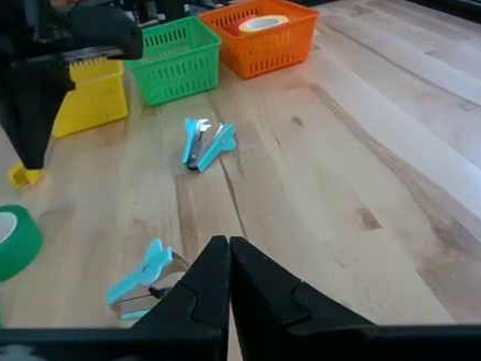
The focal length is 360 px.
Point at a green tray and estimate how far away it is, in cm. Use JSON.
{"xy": [175, 71], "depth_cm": 40.4}
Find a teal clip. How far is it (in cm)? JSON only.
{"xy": [133, 295], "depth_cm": 19.4}
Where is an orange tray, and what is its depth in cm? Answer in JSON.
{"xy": [258, 53], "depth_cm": 41.4}
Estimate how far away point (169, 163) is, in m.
0.329
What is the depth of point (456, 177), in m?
0.248
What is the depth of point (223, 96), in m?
0.414
